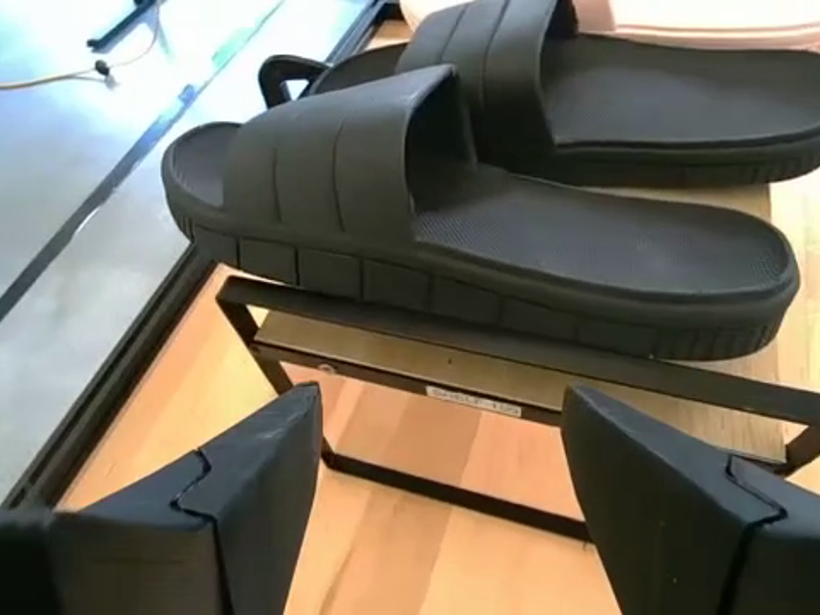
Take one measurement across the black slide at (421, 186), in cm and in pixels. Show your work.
Actual size ~ 23.3 cm
Endpoints: (178, 138), (793, 260)
Apparent size = sqrt((793 - 178)**2 + (260 - 138)**2) = 627 px
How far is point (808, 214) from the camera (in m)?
0.41
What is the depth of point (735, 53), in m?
0.26
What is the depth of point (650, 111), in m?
0.24
